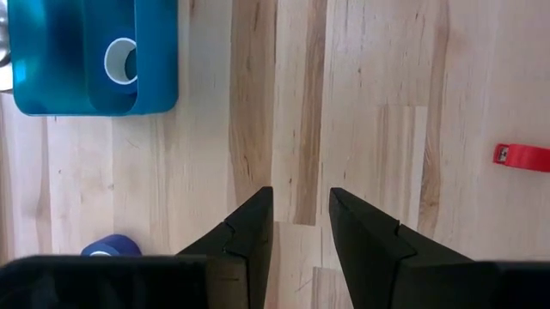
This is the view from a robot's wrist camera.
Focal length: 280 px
Looking at the image, the blue tray near (x=94, y=46) is positioned relative to the blue tape roll near (x=113, y=245) in this vertical direction: up.
To line up with the gripper, the blue tape roll near (x=113, y=245) should be shifted sideways, as seen in the image, to the right.
Looking at the gripper, you'd find the blue tray near (x=94, y=46) off to the left in this shot.
